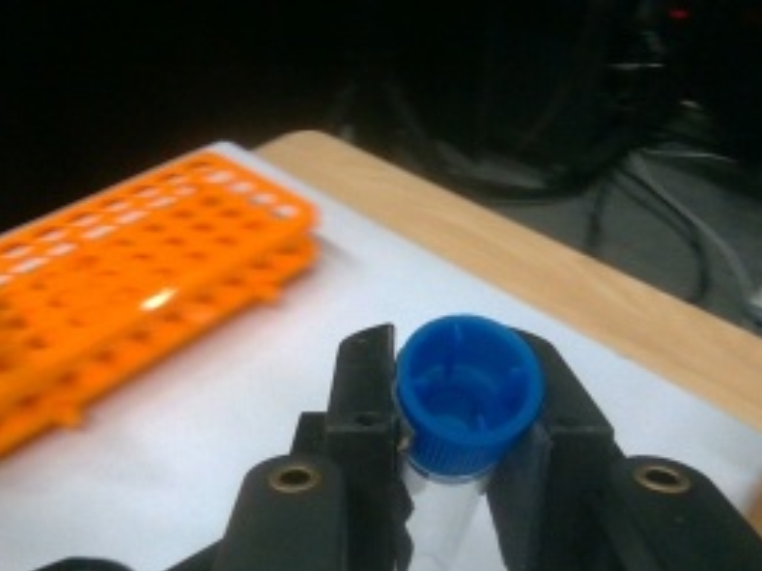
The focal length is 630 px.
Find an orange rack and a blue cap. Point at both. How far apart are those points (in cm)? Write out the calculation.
Orange rack: at (65, 302), depth ≈ 34.3 cm
Blue cap: at (470, 386), depth ≈ 8.6 cm
Difference in the image plane ≈ 18.6 cm
Depth difference = 34.3 − 8.6 = 25.7 cm
Total distance = √(difference in the image plane² + depth difference²) = √(18.6² + 25.7²) = 31.7 cm
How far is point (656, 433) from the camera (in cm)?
32.7
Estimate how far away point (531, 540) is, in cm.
7.8
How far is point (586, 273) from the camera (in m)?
0.457
